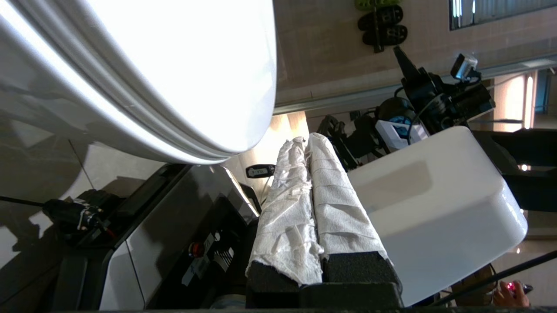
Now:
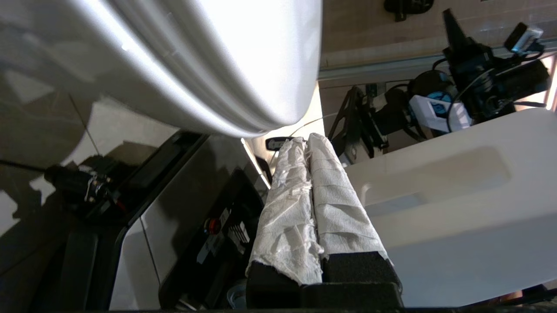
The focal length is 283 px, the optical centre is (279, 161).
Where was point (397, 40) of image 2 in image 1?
[377, 69]
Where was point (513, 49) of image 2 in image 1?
[457, 76]
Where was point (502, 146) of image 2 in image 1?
[430, 160]
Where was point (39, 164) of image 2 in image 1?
[38, 199]
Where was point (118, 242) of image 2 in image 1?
[105, 263]
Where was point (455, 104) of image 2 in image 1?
[415, 126]
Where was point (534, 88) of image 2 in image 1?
[479, 109]
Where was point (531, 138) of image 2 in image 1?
[450, 152]
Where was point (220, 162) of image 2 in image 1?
[203, 190]
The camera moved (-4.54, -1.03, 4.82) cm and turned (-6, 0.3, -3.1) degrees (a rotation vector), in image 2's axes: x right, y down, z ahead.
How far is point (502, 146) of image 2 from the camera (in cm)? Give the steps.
Same point in image 1: (430, 160)
Lens distortion: small
With the camera's turn undone = (430, 160) rotated by (6, -0.3, 3.1) degrees = (429, 138)
Disparity in x = 429 - 502 = -73 px
Pixels from centre = 429 - 279 = 150 px
Depth = (focal length · move right - pixels from centre · move ahead) / disparity = (283 · (-4.54) - 150 · 4.82) / (-73) = (-1284.82 - 723) / (-73) = -2007.82 / (-73) = 27.5 cm
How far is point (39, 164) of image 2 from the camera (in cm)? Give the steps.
Same point in image 1: (38, 199)
Lens distortion: small
With the camera's turn undone = (38, 199) rotated by (6, -0.3, 3.1) degrees = (36, 156)
Disparity in y = 156 - 164 = -8 px, too small to triangulate
Estimated depth ≈ 45.6 cm
